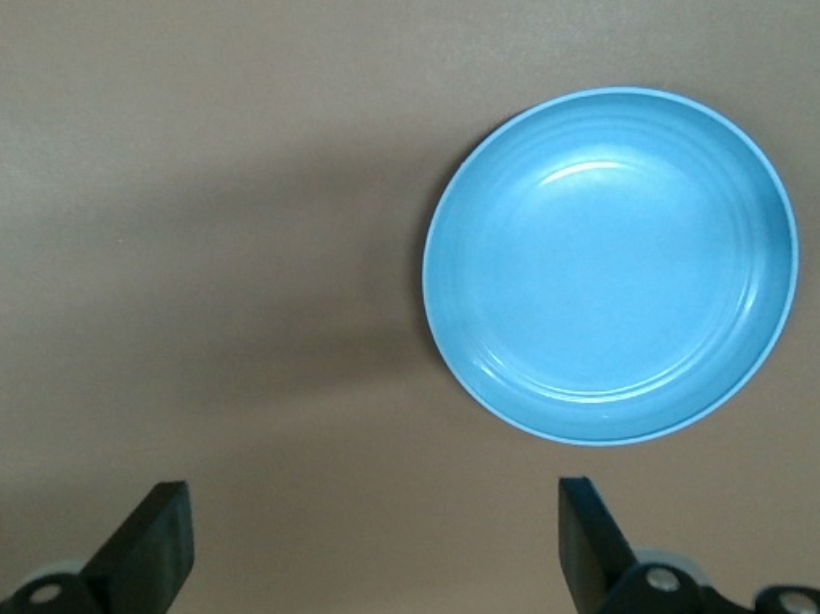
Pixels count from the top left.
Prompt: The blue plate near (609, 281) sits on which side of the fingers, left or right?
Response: The blue plate? right.

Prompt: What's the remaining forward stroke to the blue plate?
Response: 0.192 m from the fingertips.

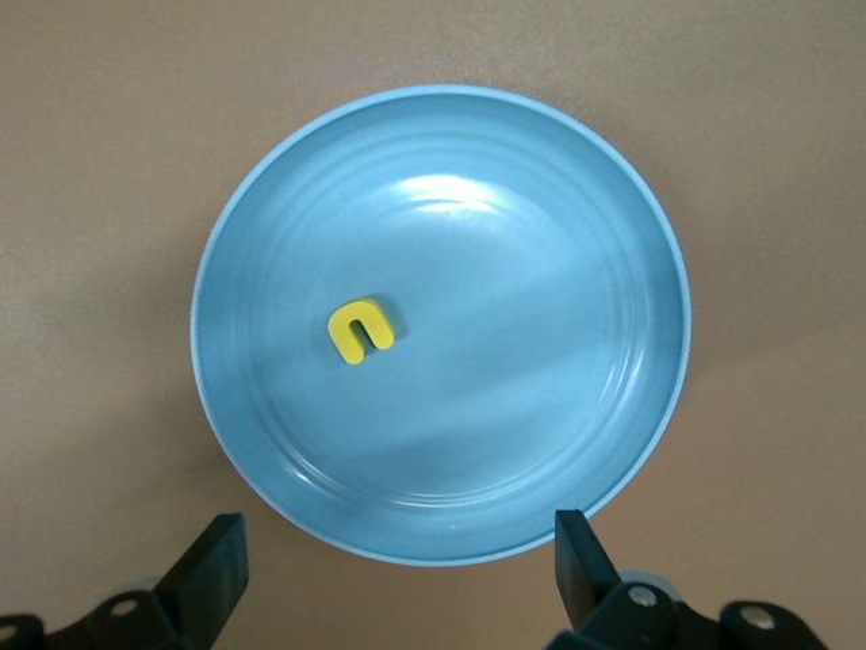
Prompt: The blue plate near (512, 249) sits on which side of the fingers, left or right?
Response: The blue plate? right.

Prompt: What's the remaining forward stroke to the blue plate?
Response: 0.065 m from the fingertips.

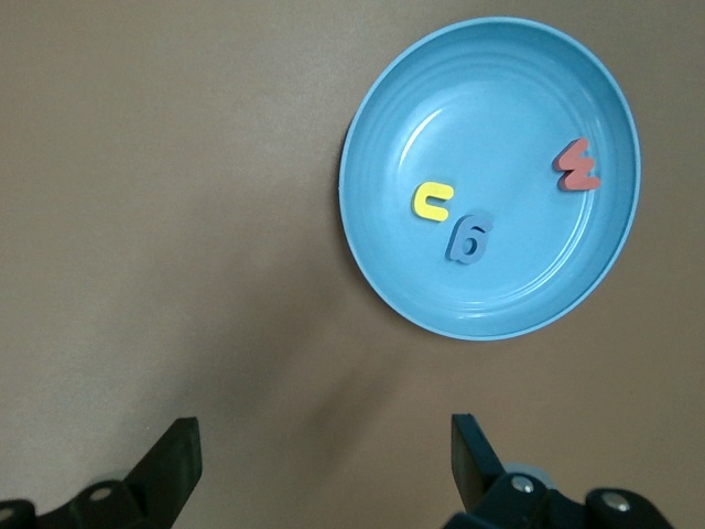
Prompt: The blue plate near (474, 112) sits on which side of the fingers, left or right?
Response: The blue plate? right.

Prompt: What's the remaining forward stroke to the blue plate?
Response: 0.128 m from the fingertips.

